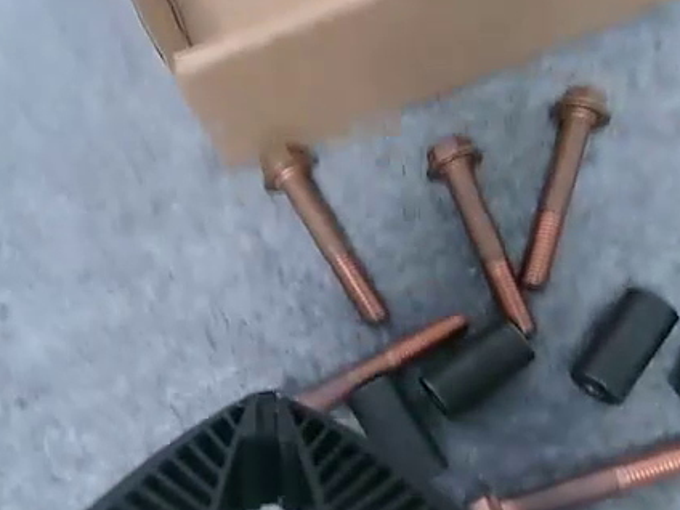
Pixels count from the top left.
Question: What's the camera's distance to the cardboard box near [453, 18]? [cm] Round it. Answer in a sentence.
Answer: The cardboard box near [453, 18] is at a depth of 24 cm.

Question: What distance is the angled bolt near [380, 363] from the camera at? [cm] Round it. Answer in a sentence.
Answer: The angled bolt near [380, 363] has a depth from the camera of 24 cm.

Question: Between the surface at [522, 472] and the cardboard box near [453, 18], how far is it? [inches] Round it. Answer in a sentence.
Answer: Taking depth into account, the cardboard box near [453, 18] and the surface at [522, 472] are 6 in apart.

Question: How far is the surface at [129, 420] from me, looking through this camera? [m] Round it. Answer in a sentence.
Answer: The surface at [129, 420] lies at roughly 0.25 m from the camera.

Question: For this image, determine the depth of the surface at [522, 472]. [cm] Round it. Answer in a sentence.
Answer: The camera sees the surface at [522, 472] at a depth of 23 cm.

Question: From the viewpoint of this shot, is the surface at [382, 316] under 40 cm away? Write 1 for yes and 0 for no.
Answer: 1

